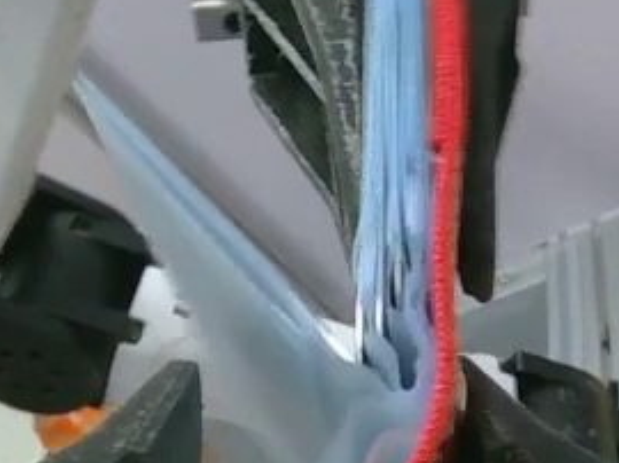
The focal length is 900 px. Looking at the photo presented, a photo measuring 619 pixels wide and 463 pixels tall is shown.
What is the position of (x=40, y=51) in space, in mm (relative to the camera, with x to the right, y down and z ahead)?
(-92, -61, 311)

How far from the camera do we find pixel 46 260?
1.337 feet

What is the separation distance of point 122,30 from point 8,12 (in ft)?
1.30

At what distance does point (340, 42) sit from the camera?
15.5cm

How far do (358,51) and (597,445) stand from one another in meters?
0.36

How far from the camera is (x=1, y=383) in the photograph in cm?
40.9

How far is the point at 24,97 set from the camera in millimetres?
325

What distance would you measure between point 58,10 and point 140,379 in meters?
0.18

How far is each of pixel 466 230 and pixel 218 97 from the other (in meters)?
0.57

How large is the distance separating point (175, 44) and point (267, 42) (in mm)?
499

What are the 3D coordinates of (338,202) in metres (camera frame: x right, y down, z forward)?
(0.005, -0.005, 0.170)

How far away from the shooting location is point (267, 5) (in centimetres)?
19.4

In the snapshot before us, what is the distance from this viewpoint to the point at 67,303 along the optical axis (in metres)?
0.40

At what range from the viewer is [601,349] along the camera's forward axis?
643 mm

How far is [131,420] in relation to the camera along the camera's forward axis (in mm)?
113

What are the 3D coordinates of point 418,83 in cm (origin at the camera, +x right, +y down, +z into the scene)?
(1.5, -2.0, 12.5)

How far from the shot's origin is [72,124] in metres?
0.72
